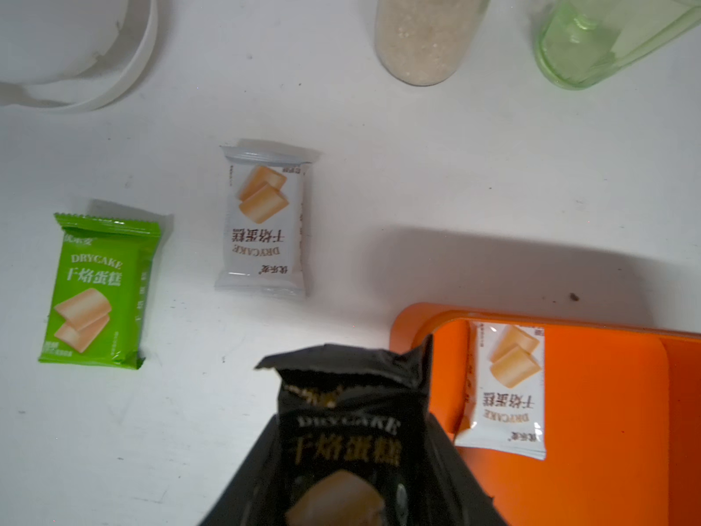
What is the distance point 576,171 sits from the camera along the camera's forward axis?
0.199 meters

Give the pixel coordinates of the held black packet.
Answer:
[348,400]

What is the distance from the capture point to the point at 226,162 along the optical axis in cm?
19.2

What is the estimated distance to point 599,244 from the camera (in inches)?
7.72

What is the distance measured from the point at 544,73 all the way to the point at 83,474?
37.7cm

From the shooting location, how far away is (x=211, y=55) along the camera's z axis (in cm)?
19.5

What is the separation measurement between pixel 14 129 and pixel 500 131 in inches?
12.41

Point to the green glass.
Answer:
(598,41)

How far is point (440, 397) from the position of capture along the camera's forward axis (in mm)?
186

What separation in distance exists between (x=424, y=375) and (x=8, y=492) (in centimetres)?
25.7

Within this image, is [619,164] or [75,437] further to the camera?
[619,164]

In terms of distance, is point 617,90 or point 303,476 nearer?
point 303,476

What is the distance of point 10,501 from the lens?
17.3cm

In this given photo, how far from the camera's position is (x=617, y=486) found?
18.4 centimetres

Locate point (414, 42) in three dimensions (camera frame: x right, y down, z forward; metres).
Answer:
(0.036, -0.117, 0.165)

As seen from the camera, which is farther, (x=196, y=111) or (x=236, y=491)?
(x=196, y=111)

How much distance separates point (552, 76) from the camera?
19.8 centimetres

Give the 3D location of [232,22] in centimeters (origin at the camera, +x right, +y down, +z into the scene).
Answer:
(-8.0, -15.2, 19.7)

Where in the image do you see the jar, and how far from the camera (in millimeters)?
(425,41), 162 millimeters

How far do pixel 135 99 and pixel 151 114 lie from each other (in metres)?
0.015
